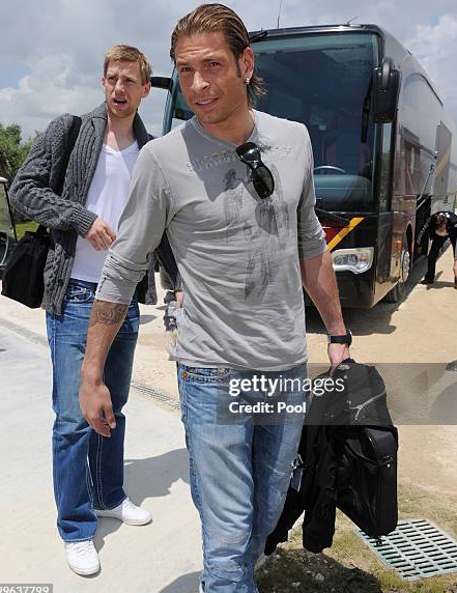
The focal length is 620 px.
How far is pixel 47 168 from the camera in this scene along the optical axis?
2535 mm

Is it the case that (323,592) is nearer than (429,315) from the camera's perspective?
Yes

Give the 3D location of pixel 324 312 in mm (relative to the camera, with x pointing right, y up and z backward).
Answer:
(346, -58, -2229)

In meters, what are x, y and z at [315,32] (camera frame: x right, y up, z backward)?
(0.97, 2.94, -6.89)

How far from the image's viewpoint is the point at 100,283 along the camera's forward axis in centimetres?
192

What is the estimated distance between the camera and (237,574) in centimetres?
183

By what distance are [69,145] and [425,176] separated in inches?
346

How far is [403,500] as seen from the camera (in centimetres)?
334

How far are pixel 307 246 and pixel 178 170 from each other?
0.57 metres

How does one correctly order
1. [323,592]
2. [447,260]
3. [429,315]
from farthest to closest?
[447,260] → [429,315] → [323,592]

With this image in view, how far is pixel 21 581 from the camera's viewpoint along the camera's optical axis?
2580mm

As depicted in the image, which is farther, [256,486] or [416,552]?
[416,552]

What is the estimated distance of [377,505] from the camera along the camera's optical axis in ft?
6.60

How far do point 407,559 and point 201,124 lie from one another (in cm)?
214

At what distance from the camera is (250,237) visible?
179 cm

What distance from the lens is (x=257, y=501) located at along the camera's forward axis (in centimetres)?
204

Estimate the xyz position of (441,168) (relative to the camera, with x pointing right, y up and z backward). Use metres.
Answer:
(4.53, 2.71, -13.11)

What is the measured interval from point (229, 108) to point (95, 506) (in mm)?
2099

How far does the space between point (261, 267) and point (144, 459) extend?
7.32 feet

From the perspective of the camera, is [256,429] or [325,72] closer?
[256,429]

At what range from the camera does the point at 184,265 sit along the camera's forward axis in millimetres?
1861

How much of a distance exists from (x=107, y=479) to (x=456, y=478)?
80.2 inches

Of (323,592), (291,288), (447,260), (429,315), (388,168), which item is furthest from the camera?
(447,260)
